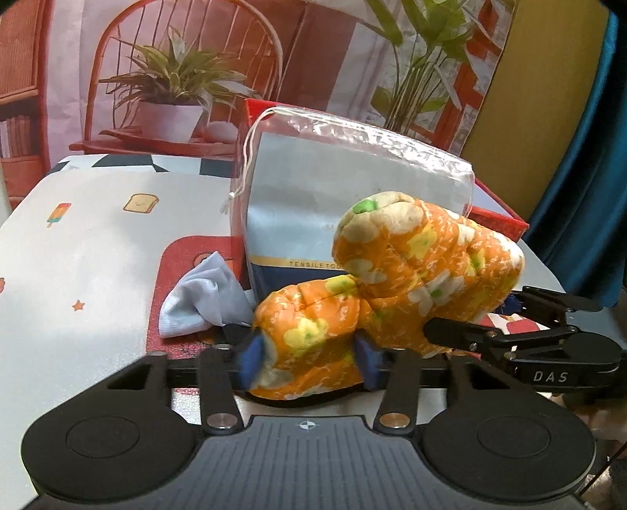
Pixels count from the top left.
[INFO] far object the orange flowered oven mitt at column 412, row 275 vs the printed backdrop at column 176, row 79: the printed backdrop
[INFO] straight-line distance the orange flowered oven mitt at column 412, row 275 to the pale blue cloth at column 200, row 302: 132 millimeters
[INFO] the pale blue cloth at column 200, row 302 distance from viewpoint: 185 millimeters
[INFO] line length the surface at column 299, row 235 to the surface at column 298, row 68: 454 millimeters
